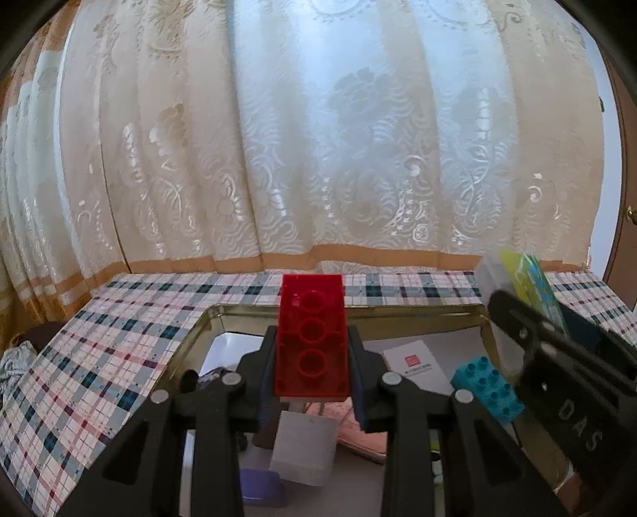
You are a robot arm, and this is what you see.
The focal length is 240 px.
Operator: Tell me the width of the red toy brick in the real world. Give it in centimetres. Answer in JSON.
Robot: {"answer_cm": 3.1}
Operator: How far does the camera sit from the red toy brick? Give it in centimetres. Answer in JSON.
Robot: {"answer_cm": 10.0}
